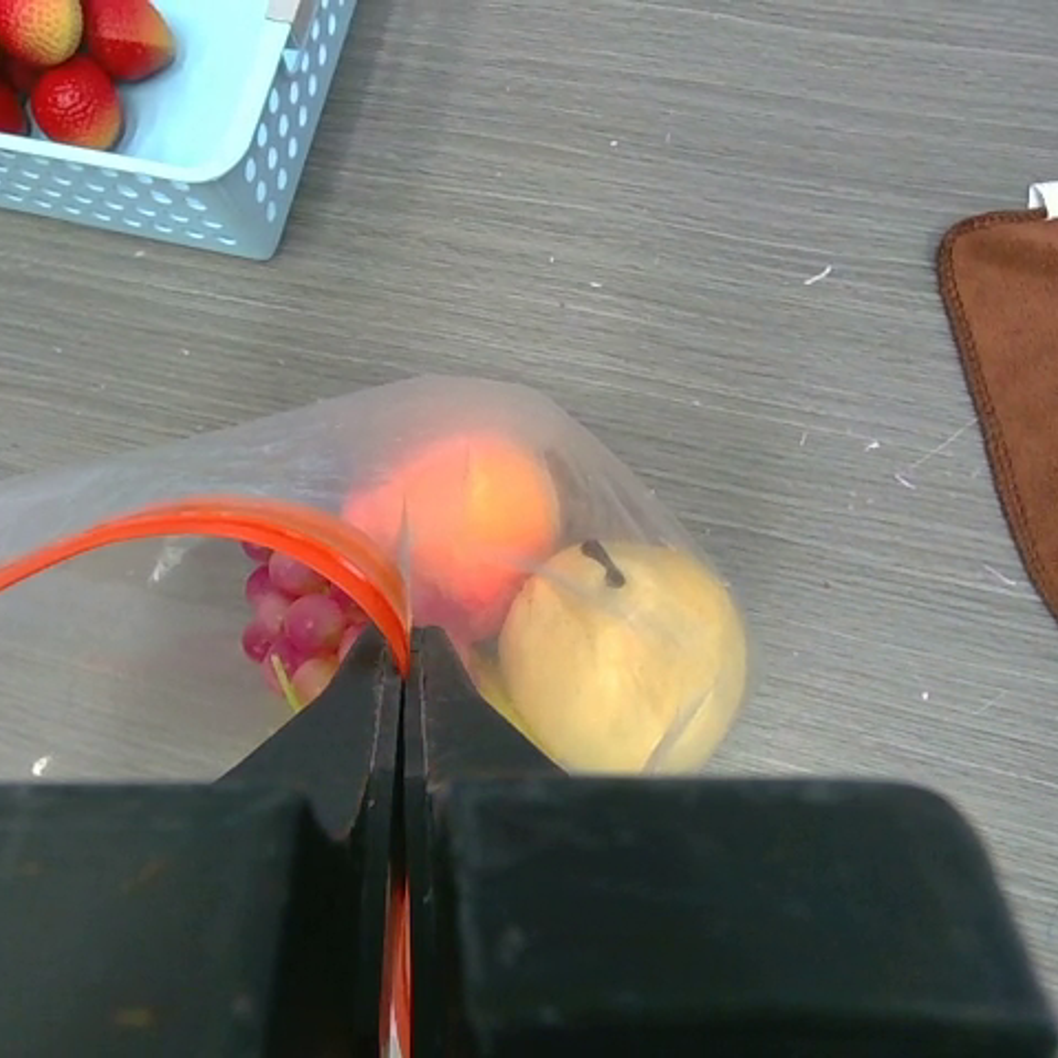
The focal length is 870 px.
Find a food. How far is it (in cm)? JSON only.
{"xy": [78, 111], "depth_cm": 36.9}
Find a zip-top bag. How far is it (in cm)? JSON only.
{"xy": [131, 616], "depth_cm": 36.8}
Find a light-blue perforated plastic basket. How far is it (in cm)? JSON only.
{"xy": [203, 170], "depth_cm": 29.9}
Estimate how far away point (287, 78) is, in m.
0.321
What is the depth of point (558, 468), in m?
0.344
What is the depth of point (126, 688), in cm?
36.4
